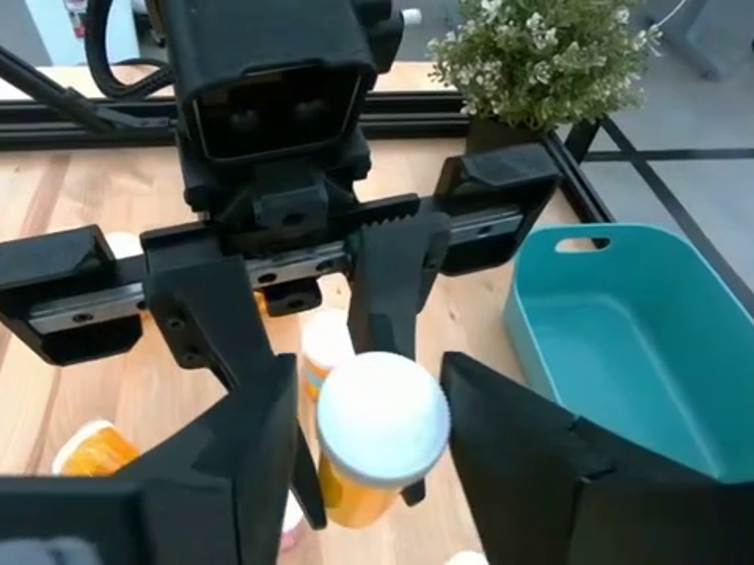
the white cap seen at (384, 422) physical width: 1 inch.
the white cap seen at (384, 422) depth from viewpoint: 4 inches.
